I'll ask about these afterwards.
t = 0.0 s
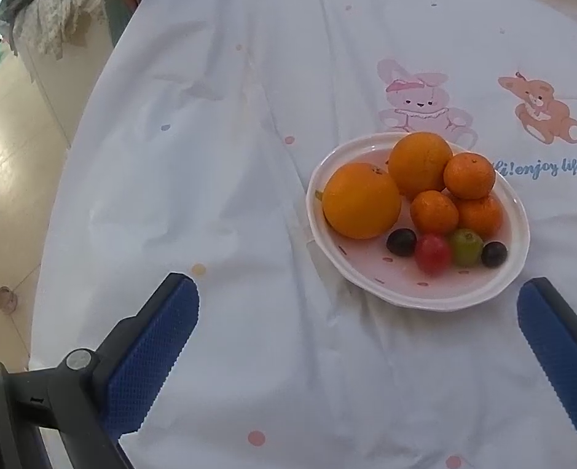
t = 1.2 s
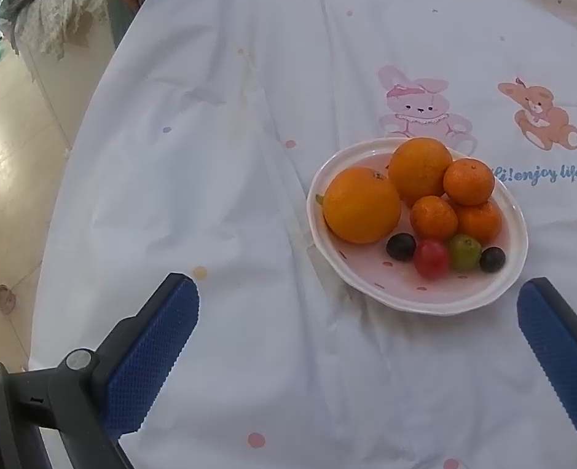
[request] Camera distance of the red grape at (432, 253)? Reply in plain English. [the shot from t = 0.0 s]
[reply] Estimated at 27.9cm.
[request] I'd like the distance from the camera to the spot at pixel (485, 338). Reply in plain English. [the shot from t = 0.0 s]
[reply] Somewhere near 25.2cm.
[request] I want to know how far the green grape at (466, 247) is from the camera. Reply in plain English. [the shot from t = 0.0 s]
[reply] Around 27.8cm.
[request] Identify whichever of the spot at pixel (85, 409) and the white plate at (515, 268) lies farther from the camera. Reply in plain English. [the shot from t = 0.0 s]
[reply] That's the white plate at (515, 268).
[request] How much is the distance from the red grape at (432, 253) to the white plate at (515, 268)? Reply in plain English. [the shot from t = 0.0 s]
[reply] Somewhere around 7.0cm.
